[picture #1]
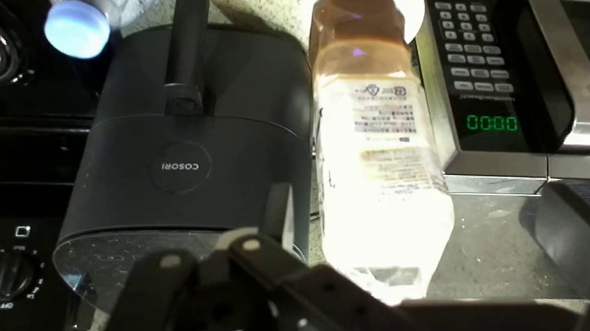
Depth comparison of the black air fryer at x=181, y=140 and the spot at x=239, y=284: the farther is the black air fryer at x=181, y=140.
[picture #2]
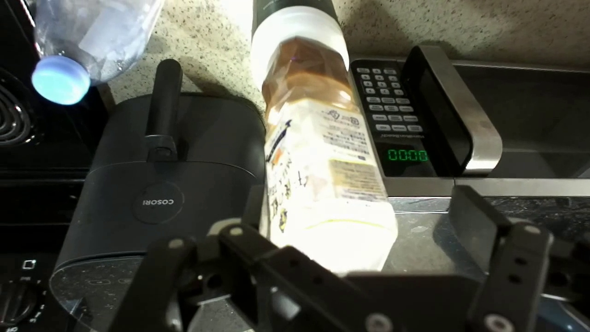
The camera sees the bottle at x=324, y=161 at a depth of 18.1 centimeters.
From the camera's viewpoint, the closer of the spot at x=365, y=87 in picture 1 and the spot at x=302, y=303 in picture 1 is the spot at x=302, y=303 in picture 1.
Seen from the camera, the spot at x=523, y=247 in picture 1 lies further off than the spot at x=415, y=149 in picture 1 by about 24.9 centimeters.
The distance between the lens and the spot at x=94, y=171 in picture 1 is 46.9 centimeters.
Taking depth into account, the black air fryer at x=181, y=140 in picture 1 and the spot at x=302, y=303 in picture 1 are 40.4 centimeters apart.
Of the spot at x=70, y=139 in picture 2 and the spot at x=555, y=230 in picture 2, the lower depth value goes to the spot at x=555, y=230 in picture 2.
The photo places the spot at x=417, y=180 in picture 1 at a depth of 20.1 centimeters.
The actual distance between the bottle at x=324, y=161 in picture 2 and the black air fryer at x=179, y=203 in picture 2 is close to 27.9 centimeters.
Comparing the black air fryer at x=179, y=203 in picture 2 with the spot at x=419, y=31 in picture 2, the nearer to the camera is the black air fryer at x=179, y=203 in picture 2.
